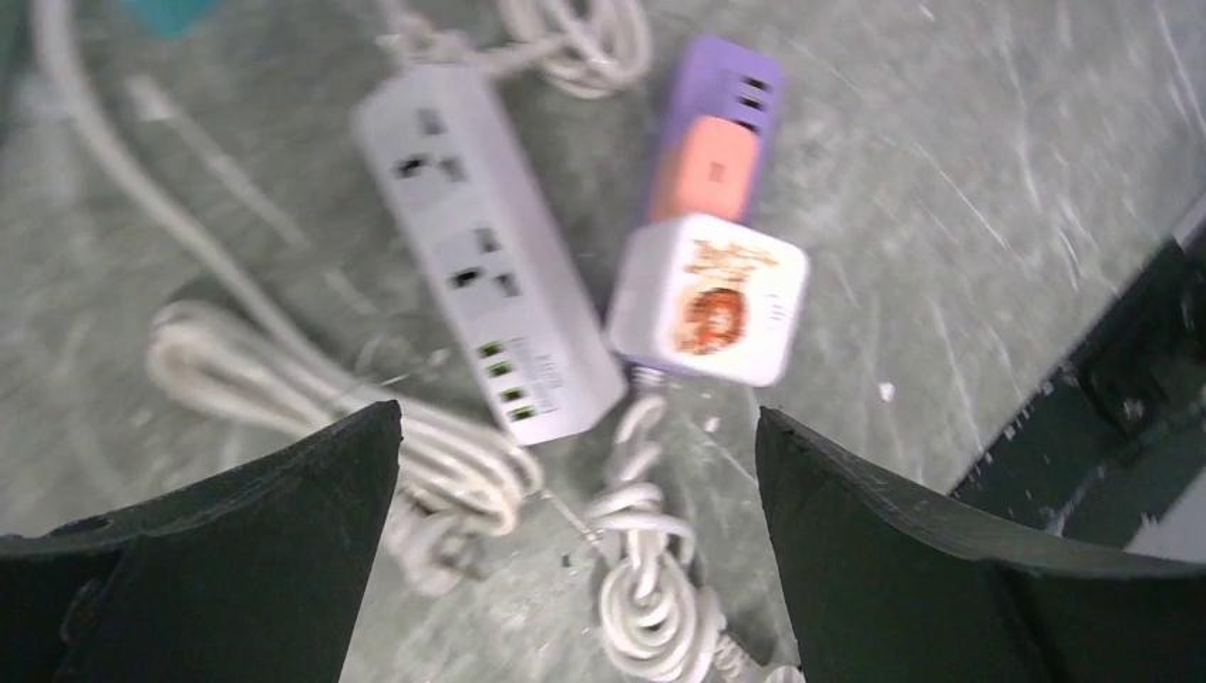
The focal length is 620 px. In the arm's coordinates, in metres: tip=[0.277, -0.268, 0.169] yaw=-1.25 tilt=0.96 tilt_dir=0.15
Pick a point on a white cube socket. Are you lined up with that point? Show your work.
White cube socket: at (714, 278)
Going straight down, the gripper lands at: (526, 400)
Offset right in the image: about 0.061 m
Offset up in the image: about 0.045 m
Image right, in the arm's axes = (cos(yaw), sin(yaw)) = (cos(-1.25), sin(-1.25)) = (0.315, -0.949)
Image up, in the arm's axes = (-sin(yaw), cos(yaw)) = (0.949, 0.315)
Move = offset right * image right + offset up * image up = 0.061 * (0.315, -0.949) + 0.045 * (0.949, 0.315) = (0.062, -0.044) m
Target = tip + move = (0.277, -0.268) + (0.062, -0.044) = (0.339, -0.312) m
Distance to move = sqrt(0.062^2 + (-0.044)^2) = 0.076 m
Lined up (within 0.02 m)? 0.076 >= 0.02, so no
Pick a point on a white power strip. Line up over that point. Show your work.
White power strip: at (433, 134)
Going straight down, the gripper lands at: (526, 400)
Offset right in the image: about -0.040 m
Offset up in the image: about 0.104 m
Image right, in the arm's axes = (cos(yaw), sin(yaw)) = (cos(-1.25), sin(-1.25)) = (0.315, -0.949)
Image up, in the arm's axes = (-sin(yaw), cos(yaw)) = (0.949, 0.315)
Move = offset right * image right + offset up * image up = -0.040 * (0.315, -0.949) + 0.104 * (0.949, 0.315) = (0.086, 0.071) m
Target = tip + move = (0.277, -0.268) + (0.086, 0.071) = (0.363, -0.197) m
Distance to move = sqrt(0.086^2 + 0.071^2) = 0.112 m
Lined up before the move (within 0.02 m)? 0.112 >= 0.02, so no
